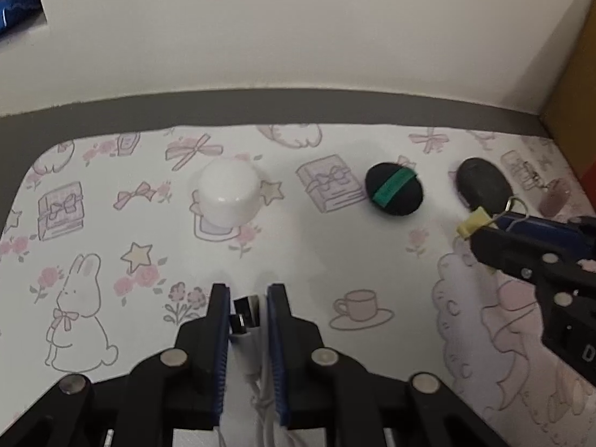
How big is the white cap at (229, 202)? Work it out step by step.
Actual size ≈ 3.9 cm
Opposite edges: (229, 158), (229, 228)
Size in pixels = 228 - 158 = 70 px
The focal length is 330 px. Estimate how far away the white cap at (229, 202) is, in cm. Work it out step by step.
Distance = focal length · actual size / size in pixels = 330 · 3.9 / 70 = 18.4 cm
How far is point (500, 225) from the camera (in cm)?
13.3
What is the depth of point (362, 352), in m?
0.148
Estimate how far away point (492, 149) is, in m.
0.233
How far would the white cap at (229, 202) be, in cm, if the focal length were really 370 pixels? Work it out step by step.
Distance = focal length · actual size / size in pixels = 370 · 3.9 / 70 = 20.6 cm
